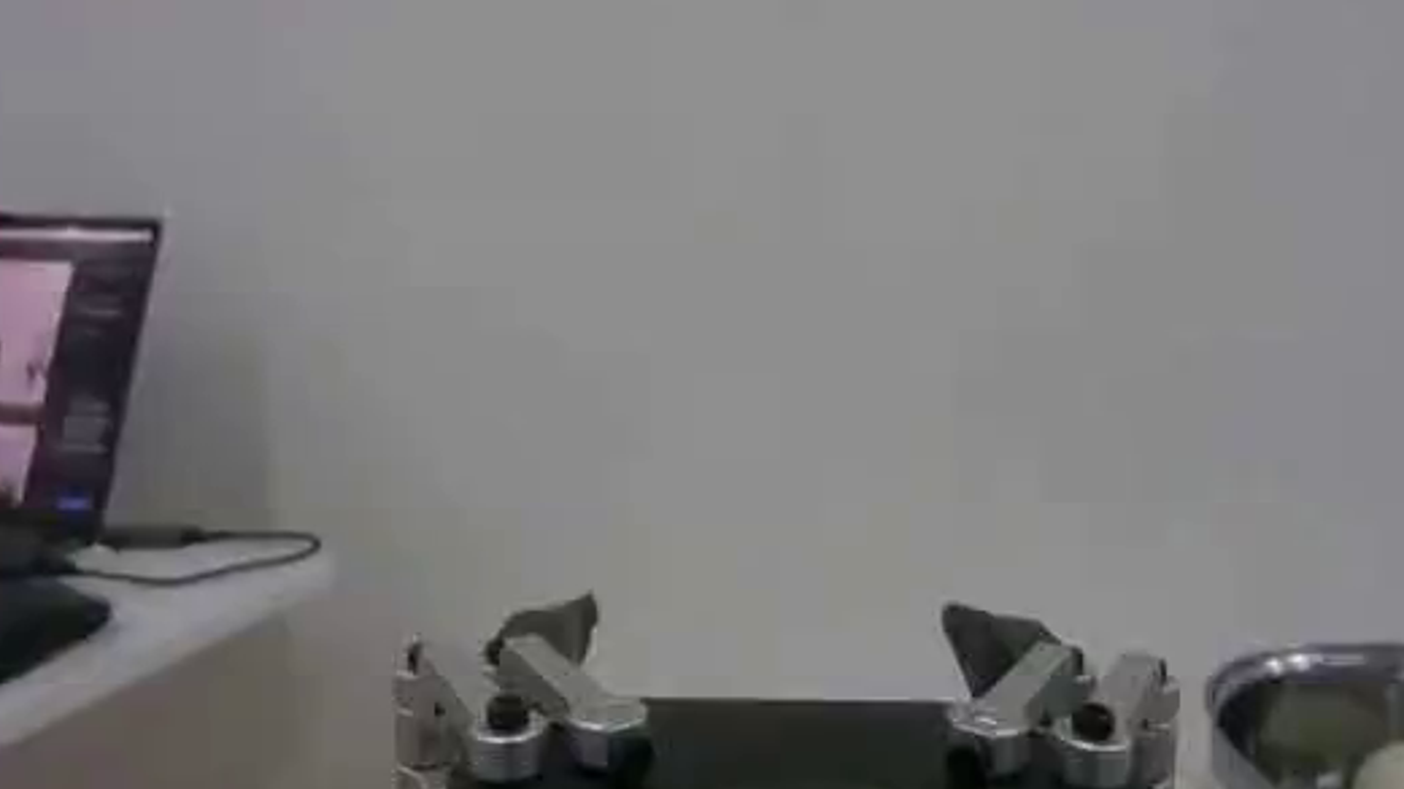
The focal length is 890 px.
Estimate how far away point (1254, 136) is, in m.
0.63
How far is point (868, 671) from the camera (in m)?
0.72
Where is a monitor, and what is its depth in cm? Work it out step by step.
Position in the image: (9, 293)
Edge pixels: (6, 523), (16, 218)
Span in the image = sqrt((16 - 6)^2 + (523 - 218)^2) = 305 px
Physical span: about 24.9 cm
Distance = focal length * physical span / span in the image = 890 * 24.9 / 305 = 72.7 cm
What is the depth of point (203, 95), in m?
0.79
